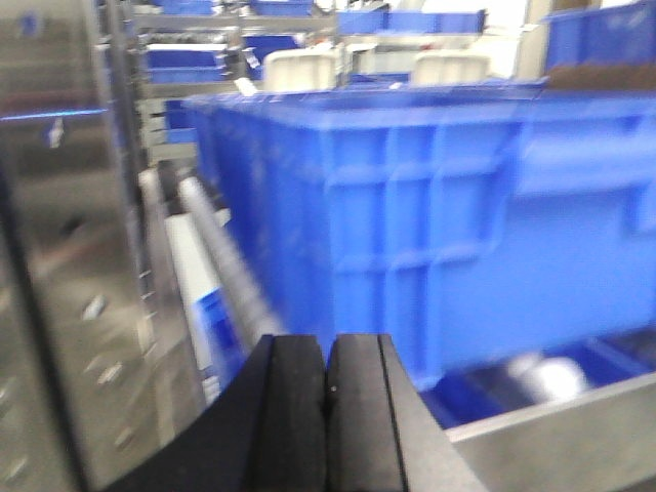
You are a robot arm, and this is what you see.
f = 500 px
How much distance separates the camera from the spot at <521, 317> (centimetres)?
32.5 centimeters
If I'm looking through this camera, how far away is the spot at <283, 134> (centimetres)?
30.8 centimeters
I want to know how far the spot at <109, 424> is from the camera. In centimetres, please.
29.3 centimeters
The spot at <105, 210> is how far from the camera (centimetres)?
24.8 centimeters
